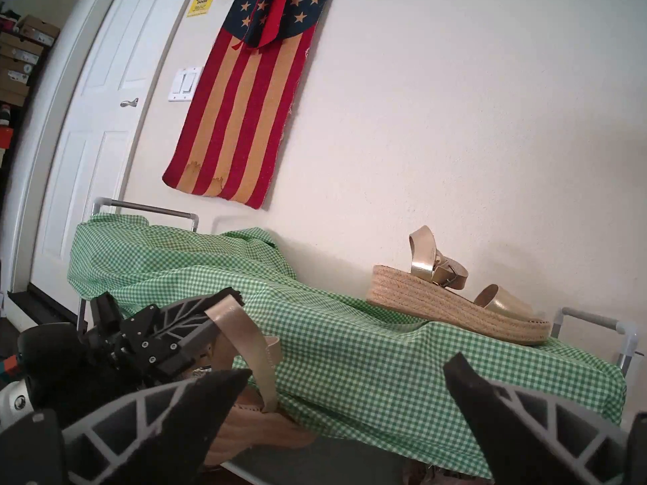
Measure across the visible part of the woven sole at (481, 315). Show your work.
Physical size ≈ 24.7 cm
Endpoints: (371, 282), (548, 336)
Size in the image = √((548 - 371)² + (336 - 282)²) = 185 px
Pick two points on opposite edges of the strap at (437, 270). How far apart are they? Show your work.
Physical size ≈ 9.1 cm
Endpoints: (409, 238), (454, 289)
Size in the image = √((454 - 409)² + (289 - 238)²) = 68 px
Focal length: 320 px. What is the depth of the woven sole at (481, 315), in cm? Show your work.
Distance from the camera = focal length × physical size / size in the image = 320 × 24.7 / 185 = 42.7 cm
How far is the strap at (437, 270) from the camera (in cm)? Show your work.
Distance from the camera = focal length × physical size / size in the image = 320 × 9.1 / 68 = 42.8 cm
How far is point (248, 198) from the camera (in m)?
0.800
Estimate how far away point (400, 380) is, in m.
0.315
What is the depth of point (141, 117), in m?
0.963
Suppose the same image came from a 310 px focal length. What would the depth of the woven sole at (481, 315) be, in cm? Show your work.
Distance from the camera = focal length × physical size / size in the image = 310 × 24.7 / 185 = 41.4 cm
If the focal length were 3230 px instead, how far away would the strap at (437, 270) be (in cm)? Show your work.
Distance from the camera = focal length × physical size / size in the image = 3230 × 9.1 / 68 = 432.2 cm
